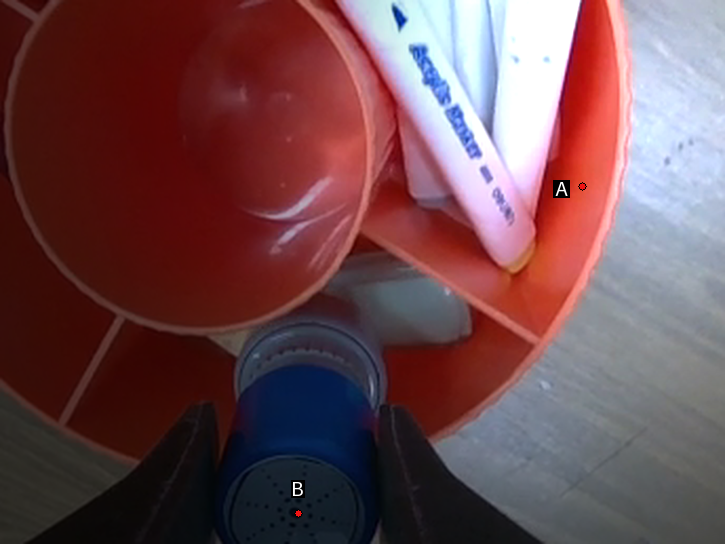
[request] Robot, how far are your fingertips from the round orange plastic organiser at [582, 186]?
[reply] 0.075m
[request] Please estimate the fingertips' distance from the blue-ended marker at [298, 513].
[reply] 0.028m
